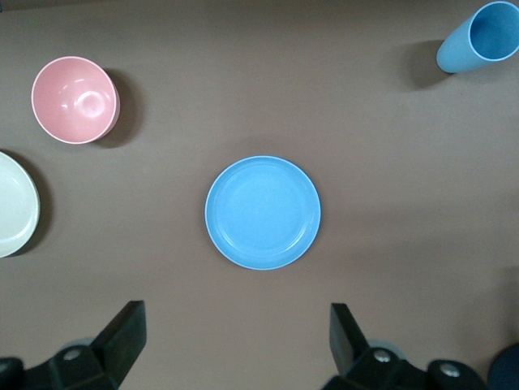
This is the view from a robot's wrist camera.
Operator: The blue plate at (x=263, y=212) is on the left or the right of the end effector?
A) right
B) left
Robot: A
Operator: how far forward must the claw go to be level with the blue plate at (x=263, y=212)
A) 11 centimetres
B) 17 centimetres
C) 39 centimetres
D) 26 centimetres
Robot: C
